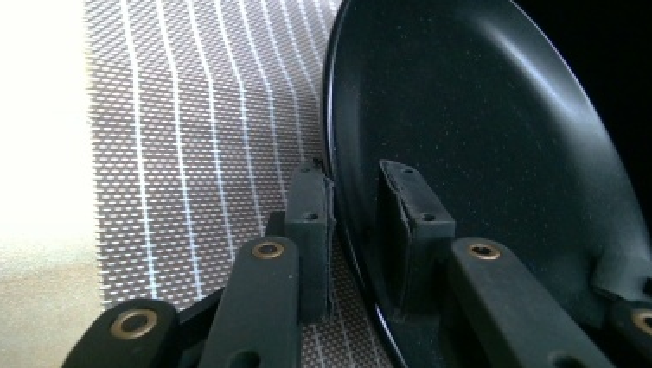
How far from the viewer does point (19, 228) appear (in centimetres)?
9.3

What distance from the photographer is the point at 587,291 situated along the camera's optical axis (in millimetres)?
187

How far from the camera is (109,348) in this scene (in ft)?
0.168

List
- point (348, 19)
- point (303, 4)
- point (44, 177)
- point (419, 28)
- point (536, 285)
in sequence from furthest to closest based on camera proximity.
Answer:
point (303, 4) → point (419, 28) → point (348, 19) → point (44, 177) → point (536, 285)

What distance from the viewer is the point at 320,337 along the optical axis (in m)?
0.136

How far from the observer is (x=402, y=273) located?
0.260ft

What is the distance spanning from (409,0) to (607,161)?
0.149m

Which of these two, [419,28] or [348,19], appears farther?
[419,28]

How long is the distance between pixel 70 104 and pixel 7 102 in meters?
0.015

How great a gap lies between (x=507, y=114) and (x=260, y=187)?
0.487ft

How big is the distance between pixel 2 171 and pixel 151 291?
4.9 centimetres

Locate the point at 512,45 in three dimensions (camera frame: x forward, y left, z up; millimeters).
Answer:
(221, -111, 82)

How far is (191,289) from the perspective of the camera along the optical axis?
115 millimetres

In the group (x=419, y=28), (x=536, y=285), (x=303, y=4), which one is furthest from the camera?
(x=303, y=4)

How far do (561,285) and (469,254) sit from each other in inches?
5.91

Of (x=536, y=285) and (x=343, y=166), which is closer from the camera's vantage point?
(x=536, y=285)

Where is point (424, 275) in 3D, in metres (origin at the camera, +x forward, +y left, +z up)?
(0.078, -0.020, -0.019)

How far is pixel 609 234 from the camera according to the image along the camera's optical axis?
204 millimetres

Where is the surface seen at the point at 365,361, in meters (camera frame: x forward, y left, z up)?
(0.143, -0.015, -0.067)

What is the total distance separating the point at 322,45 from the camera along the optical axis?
20.8 centimetres

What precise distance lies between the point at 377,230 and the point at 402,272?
0.072 ft

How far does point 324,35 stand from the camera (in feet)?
0.699

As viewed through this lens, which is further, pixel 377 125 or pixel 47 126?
pixel 377 125
